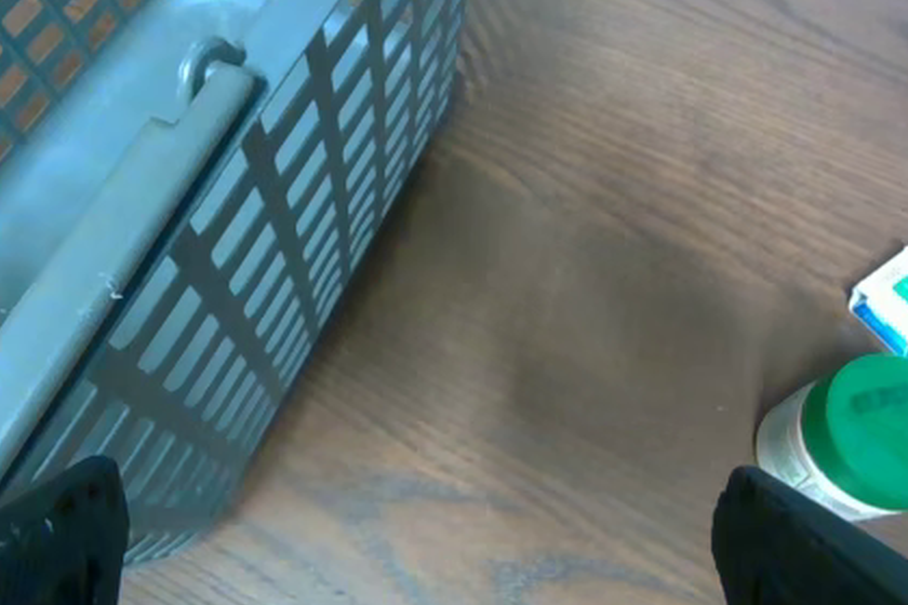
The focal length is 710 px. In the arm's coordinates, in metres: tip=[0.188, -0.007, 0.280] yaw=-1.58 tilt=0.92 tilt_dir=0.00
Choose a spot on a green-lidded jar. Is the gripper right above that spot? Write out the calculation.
Green-lidded jar: pixel (872, 441)
Going straight down, the gripper lands at: (423, 579)
Offset right in the image ~ 0.194 m
Offset up in the image ~ 0.052 m
Image right, in the arm's axes = (cos(yaw), sin(yaw)) = (cos(-1.58), sin(-1.58)) = (-0.009, -1.000)
Image up, in the arm's axes = (-sin(yaw), cos(yaw)) = (1.000, -0.009)
Move = offset right * image right + offset up * image up = 0.194 * (-0.009, -1.000) + 0.052 * (1.000, -0.009) = (0.050, -0.194) m
Goal = tip + move = (0.188, -0.007) + (0.050, -0.194) = (0.238, -0.201) m
Length of the move = sqrt(0.050**2 + (-0.194)**2) = 0.200 m
Lined up (within 0.02 m)? 0.200 >= 0.02, so no
